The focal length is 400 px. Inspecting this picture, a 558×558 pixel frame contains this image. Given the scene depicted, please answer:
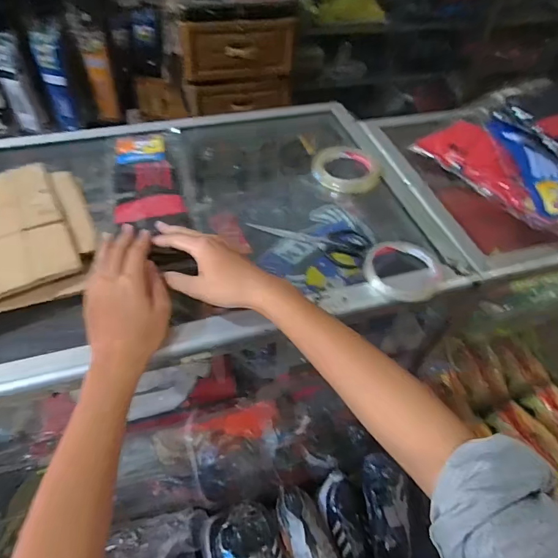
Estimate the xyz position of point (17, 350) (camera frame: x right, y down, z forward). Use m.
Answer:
(-0.331, 0.090, 0.505)

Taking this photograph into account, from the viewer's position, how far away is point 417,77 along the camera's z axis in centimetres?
203.7

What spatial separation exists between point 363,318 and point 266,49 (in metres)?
1.34

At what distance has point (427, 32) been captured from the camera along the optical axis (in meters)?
1.86

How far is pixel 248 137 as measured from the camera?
69.3 centimetres

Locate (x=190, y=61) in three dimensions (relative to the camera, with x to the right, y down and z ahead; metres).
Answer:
(-0.322, -0.792, 1.451)

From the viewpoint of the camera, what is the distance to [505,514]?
24.9 cm

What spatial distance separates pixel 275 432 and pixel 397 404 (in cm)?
78.2

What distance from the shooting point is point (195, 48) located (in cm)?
141.7

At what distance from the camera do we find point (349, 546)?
95.8 cm

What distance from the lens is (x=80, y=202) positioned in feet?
1.63

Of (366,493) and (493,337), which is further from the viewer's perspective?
(493,337)

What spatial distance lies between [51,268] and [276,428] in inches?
31.18

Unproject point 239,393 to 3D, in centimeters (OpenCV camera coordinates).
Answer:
(-5.4, 15.8, 54.7)

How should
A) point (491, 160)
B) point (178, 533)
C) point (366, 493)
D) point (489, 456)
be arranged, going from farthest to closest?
1. point (366, 493)
2. point (178, 533)
3. point (491, 160)
4. point (489, 456)

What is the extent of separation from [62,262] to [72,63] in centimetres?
164.1

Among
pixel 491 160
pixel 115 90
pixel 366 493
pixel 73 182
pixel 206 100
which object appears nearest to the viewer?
pixel 73 182

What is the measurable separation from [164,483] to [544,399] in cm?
109.5

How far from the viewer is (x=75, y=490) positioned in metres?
0.31

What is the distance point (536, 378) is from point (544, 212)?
0.89 metres

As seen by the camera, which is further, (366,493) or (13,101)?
(13,101)

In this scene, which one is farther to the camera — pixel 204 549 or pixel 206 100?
pixel 206 100

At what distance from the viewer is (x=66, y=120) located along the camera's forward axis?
1.68 m
